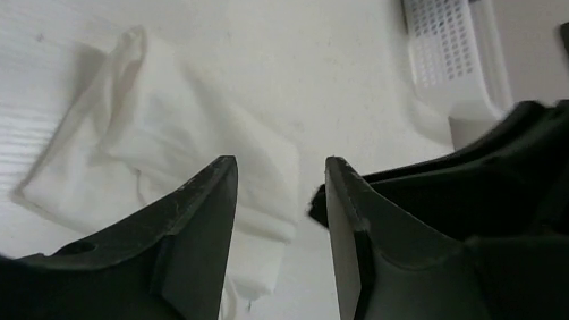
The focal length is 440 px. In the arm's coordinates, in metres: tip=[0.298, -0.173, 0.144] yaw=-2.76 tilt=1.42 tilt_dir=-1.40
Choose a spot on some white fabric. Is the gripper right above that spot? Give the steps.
White fabric: pixel (149, 123)
Where the gripper would land: (74, 216)
Error right in the picture ≈ 0.014 m
Error up in the picture ≈ 0.048 m
Picture right, in the arm's axes = (cos(yaw), sin(yaw)) = (cos(-2.76), sin(-2.76)) = (-0.928, -0.372)
Picture up, in the arm's axes = (-sin(yaw), cos(yaw)) = (0.372, -0.928)
Move = error right × picture right + error up × picture up = 0.014 × (-0.928, -0.372) + 0.048 × (0.372, -0.928) = (0.005, -0.050) m
New position = tip + move = (0.298, -0.173) + (0.005, -0.050) = (0.303, -0.223) m
Distance to move = √(0.005² + (-0.050)²) = 0.050 m
Lined up (within 0.02 m)? 0.050 ≥ 0.02, so no
